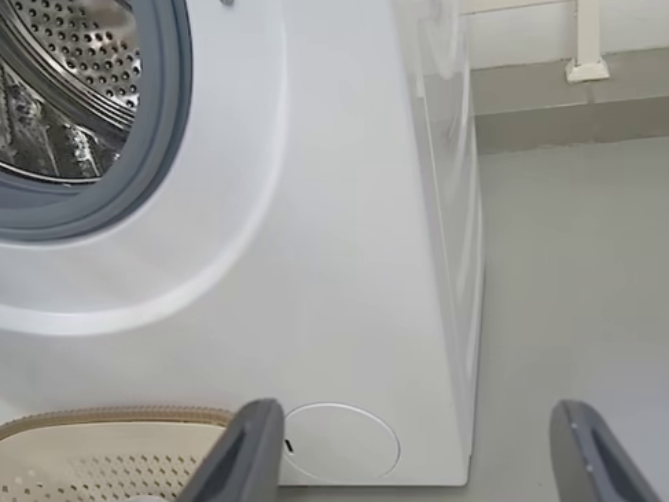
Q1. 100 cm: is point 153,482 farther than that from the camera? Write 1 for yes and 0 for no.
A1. 0

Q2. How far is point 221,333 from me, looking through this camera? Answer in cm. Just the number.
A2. 51.0

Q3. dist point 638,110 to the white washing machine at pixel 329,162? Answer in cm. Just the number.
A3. 82.4

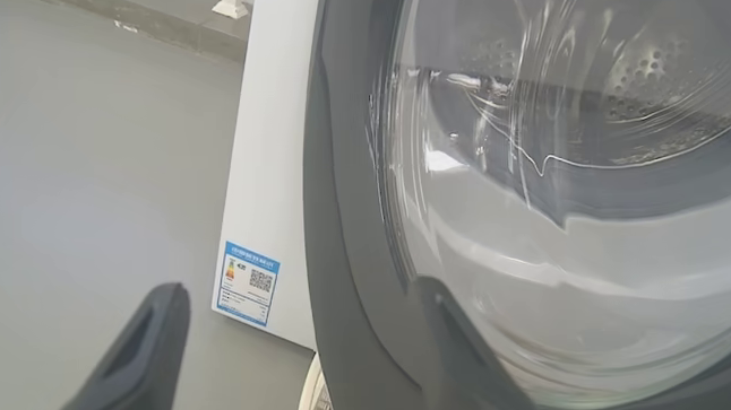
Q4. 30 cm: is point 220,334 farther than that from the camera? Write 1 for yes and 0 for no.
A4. 1

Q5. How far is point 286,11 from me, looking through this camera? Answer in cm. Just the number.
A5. 44.5

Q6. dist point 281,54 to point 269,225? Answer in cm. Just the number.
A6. 17.9

